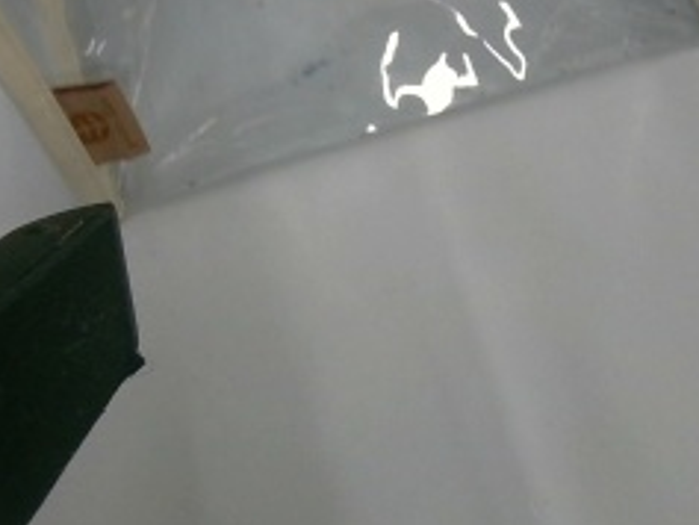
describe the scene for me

A clear plastic pouch or sheet with pale edging and a small brown tag lies across the top of a plain whitish surface. A dark green piece, possibly part of the gripper, comes in from the left edge. The rest of the surface looks empty, and bright glare shows on the plastic.

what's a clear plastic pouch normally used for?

Holding and protecting small items.

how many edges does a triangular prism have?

A triangular prism has nine edges.

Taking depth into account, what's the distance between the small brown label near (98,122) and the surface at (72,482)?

Roughly 114 mm

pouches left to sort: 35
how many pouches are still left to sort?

There are 35 pouches left to sort.

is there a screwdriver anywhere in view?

No, there's no screwdriver in view.

